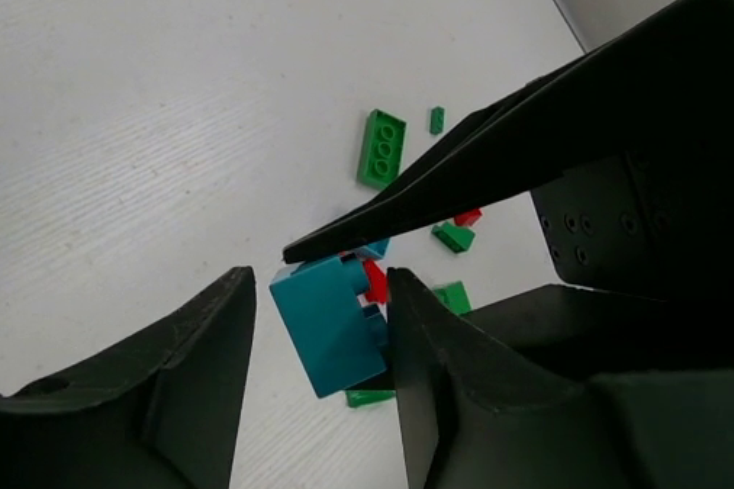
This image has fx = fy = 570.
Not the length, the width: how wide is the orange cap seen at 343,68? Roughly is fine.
Can't see any orange cap.
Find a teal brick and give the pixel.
327,331
